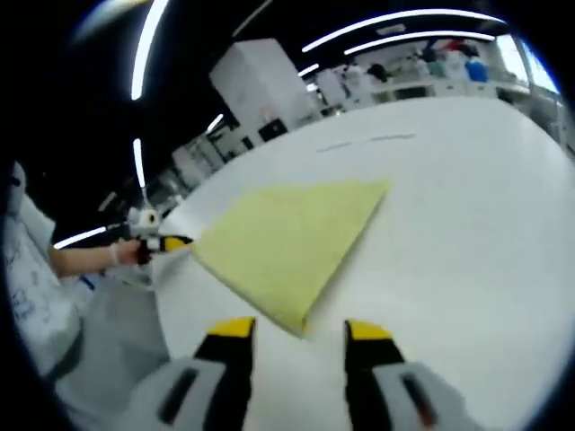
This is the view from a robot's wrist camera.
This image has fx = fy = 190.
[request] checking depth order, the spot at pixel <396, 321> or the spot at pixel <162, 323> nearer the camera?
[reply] the spot at pixel <396, 321>
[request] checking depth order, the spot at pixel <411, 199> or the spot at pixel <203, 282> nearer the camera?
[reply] the spot at pixel <411, 199>
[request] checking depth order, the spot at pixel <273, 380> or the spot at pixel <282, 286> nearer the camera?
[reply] the spot at pixel <273, 380>
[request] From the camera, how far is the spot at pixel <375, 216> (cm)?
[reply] 20.3 cm
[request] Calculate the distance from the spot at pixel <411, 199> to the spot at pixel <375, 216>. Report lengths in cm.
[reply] 5.2 cm
